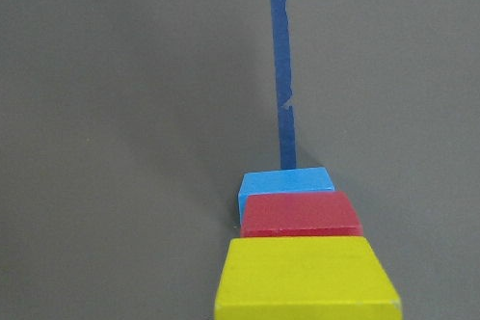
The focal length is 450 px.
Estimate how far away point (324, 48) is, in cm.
27.3
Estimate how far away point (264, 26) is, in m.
0.272
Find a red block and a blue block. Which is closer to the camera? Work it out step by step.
Red block: pixel (307, 213), depth ≈ 19.8 cm
Blue block: pixel (312, 179), depth ≈ 24.7 cm
Compare the depths: 19.8 < 24.7
Closer to the camera: red block
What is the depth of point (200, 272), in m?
0.285
